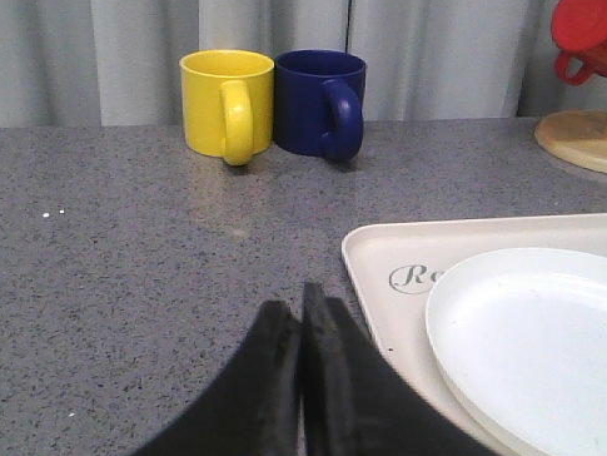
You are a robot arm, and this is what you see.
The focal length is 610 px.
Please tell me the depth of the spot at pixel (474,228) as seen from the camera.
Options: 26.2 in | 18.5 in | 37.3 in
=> 18.5 in
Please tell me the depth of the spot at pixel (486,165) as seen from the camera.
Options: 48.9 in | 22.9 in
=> 22.9 in
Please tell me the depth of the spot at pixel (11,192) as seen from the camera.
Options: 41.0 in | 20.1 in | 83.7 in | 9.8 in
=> 20.1 in
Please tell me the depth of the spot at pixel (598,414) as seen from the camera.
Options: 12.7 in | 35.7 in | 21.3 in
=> 12.7 in
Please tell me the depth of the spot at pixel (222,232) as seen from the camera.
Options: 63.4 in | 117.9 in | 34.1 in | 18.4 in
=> 18.4 in
